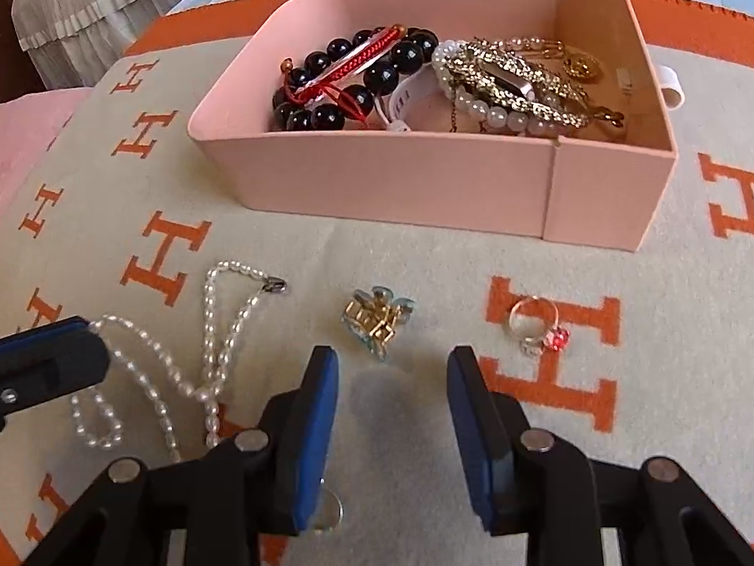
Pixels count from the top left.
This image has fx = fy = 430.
Prompt: Suppose something hits the blue flower clip on the side opposite the red stone. Does the blue flower clip move right or left in the image?
Response: right

Prompt: Moving the center of a region of interest from the blue flower clip over to the red stone, is the horizontal move to the right or left?
Response: right

